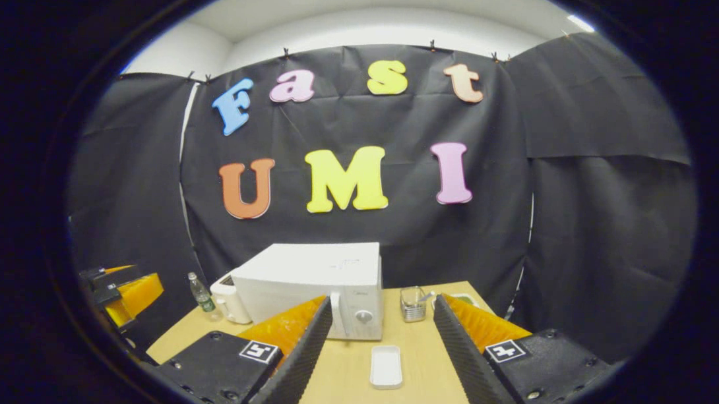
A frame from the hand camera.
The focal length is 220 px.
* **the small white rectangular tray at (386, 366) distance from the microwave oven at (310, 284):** 12.2 inches
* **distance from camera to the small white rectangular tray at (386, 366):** 14.0 inches
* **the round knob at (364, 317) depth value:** 17.9 inches
